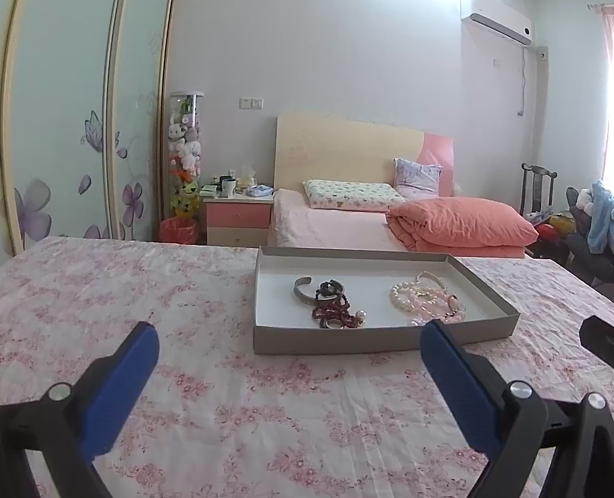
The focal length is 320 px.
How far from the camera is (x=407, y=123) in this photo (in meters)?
2.345

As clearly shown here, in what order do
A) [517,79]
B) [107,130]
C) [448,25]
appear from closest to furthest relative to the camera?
[107,130] → [448,25] → [517,79]

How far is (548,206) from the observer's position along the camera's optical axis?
214.4 centimetres

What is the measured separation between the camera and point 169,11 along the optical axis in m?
1.709

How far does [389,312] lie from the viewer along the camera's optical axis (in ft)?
1.279

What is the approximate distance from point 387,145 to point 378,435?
7.769 feet

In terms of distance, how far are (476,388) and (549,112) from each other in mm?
3529

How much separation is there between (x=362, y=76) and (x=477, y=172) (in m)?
1.373

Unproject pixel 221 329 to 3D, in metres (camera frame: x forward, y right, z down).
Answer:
(0.328, -0.091, 0.088)

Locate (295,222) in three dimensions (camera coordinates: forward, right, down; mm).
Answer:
(1687, -63, -139)

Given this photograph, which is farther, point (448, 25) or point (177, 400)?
point (448, 25)

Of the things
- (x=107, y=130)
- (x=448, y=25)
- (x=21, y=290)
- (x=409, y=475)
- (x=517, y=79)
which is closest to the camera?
(x=409, y=475)

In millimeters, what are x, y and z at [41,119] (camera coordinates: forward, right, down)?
(763, -940, -455)

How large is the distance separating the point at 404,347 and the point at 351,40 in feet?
8.004

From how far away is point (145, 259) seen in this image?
1.527 feet

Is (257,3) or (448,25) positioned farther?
(448,25)

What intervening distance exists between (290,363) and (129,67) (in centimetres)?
183.2

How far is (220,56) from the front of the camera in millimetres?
1963

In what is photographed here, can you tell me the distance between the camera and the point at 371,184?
231.7cm

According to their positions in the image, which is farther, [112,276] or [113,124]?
[113,124]

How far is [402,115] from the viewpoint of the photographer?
231.5cm

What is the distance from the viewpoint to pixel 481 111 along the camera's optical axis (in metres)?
2.384

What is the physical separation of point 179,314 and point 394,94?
8.065 ft
